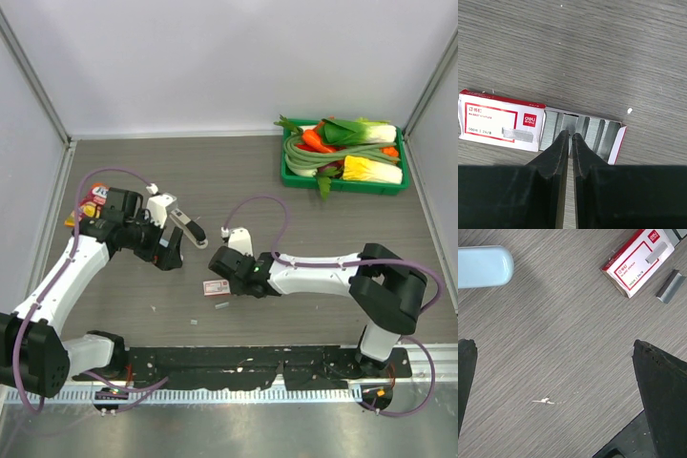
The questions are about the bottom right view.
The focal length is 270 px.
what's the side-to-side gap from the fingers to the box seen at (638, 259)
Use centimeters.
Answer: right: 8.1 centimetres
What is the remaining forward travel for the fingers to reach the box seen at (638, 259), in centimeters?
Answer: roughly 12.5 centimetres
